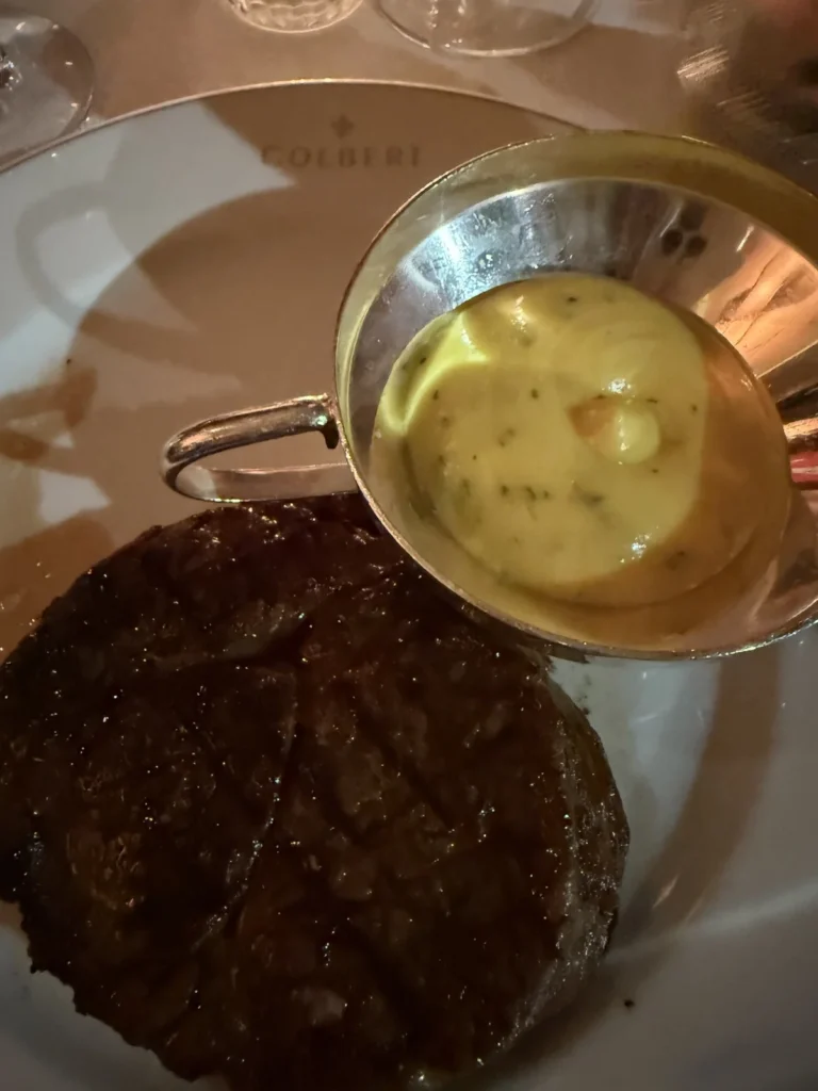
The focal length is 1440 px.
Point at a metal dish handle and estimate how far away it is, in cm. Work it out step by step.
Location: (247, 436)
Endpoints: (161, 466), (337, 442)
Size in the image = √((337 − 161)² + (466 − 442)²) = 178 px
True size ≈ 2.8 cm
Depth = focal length × true size / size in the image = 1440 × 2.8 / 178 = 22.7 cm
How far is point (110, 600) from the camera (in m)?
0.24
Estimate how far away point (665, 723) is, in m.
0.25
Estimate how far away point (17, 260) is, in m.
0.27
